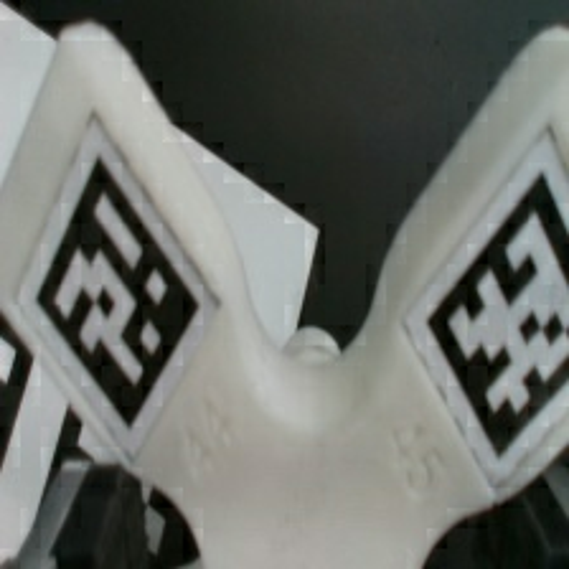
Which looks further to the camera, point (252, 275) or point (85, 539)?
point (252, 275)

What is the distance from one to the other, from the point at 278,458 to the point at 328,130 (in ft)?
0.257

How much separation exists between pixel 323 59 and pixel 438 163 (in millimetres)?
40

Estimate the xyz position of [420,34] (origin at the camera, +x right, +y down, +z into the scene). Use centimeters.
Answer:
(4.1, -4.3, 12.6)

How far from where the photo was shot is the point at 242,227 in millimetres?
124

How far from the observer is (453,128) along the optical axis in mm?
123

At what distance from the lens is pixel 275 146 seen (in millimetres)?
126

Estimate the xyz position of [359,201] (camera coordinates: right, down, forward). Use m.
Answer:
(0.022, -0.013, 0.123)

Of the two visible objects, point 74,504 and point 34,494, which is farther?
point 34,494

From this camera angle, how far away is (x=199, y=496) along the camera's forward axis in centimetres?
6.2

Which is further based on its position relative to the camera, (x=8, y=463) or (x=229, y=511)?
(x=8, y=463)

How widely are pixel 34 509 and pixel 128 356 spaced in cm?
8.9

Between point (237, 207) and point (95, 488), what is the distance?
2.55 inches

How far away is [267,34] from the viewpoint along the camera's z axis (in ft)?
0.424

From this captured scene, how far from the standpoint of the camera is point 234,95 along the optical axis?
12.9cm

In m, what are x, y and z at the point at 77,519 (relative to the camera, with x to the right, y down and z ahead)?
(-0.037, 0.023, 0.070)

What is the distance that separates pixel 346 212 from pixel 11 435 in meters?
0.110

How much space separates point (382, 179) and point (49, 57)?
0.112 metres

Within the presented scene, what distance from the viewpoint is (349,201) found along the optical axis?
0.404 ft

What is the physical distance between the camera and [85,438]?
122 mm

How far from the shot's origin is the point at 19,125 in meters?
0.132
